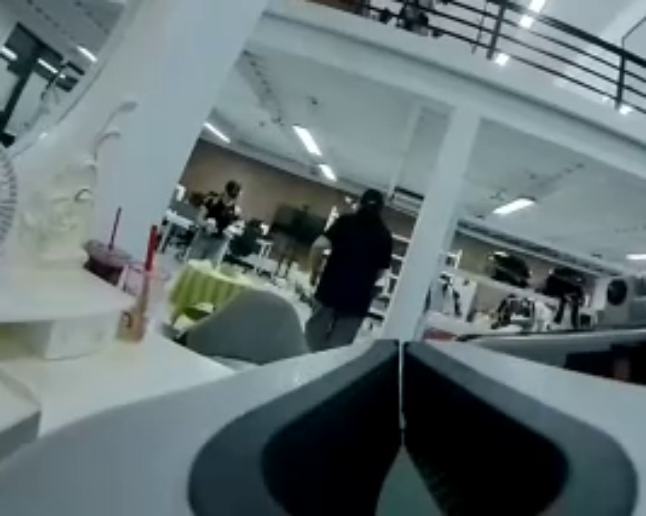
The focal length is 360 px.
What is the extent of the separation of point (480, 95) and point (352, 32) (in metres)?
1.18

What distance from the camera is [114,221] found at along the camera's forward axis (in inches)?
28.80

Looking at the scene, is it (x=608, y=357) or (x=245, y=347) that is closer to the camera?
(x=608, y=357)

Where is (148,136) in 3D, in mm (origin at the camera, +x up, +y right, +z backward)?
(232, -368, -716)

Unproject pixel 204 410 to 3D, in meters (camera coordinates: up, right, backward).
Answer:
(-0.034, -0.026, -0.082)

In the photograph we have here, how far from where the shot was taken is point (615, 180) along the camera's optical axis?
2.67 metres

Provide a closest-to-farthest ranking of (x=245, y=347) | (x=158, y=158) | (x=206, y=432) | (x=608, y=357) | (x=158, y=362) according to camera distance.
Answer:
1. (x=206, y=432)
2. (x=608, y=357)
3. (x=158, y=362)
4. (x=158, y=158)
5. (x=245, y=347)

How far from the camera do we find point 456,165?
8.452ft

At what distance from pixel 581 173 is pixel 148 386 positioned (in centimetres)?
365.2

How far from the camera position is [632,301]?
18.9 cm

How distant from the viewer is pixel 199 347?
132.8 cm

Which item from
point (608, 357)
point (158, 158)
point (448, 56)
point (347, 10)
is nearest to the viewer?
point (608, 357)

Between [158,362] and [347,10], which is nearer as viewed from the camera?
[158,362]

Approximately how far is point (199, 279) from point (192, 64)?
8.481 ft

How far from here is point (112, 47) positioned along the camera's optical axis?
52.9 centimetres

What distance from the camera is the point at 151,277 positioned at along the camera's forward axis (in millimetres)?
712

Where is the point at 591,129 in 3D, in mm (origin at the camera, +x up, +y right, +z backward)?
(982, 2223, -2380)

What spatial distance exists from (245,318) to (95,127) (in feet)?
3.18

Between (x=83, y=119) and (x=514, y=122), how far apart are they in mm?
2856

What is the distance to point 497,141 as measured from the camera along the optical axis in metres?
2.93

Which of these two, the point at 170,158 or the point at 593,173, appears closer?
the point at 170,158

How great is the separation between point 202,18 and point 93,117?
323 mm

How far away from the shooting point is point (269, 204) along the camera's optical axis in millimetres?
6169
